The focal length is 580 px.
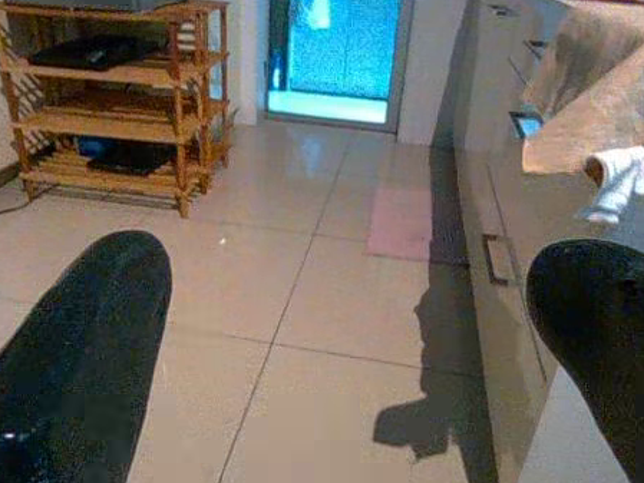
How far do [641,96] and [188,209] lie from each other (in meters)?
1.440

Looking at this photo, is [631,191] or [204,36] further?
[204,36]

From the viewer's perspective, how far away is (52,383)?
0.062 metres

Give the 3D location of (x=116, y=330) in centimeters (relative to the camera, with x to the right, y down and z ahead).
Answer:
(-2.6, 1.1, 7.5)

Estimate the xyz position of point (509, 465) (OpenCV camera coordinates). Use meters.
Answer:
(0.267, 0.318, 0.842)

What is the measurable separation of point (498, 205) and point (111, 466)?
111.1 cm

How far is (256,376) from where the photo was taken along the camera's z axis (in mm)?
1166

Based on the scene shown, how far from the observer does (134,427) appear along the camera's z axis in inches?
3.09

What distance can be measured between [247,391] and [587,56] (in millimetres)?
821

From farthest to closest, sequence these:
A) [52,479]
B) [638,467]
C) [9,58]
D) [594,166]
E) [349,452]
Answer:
[9,58]
[349,452]
[594,166]
[638,467]
[52,479]

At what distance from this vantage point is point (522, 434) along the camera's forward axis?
0.788 m

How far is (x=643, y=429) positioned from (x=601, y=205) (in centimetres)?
46.3

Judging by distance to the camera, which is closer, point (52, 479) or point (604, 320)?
point (52, 479)

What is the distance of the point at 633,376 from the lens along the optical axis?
8.1cm

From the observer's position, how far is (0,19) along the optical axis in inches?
62.52

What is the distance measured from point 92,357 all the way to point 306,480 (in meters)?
0.971

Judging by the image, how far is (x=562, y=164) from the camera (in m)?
0.496

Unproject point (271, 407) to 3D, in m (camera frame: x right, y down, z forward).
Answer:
(-0.093, 0.309, 1.097)

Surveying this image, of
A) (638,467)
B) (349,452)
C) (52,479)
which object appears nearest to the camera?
(52,479)

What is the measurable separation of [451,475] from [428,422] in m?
0.118

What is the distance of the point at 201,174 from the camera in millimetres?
1806

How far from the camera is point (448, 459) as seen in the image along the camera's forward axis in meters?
1.025

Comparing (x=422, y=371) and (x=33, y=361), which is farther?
(x=422, y=371)
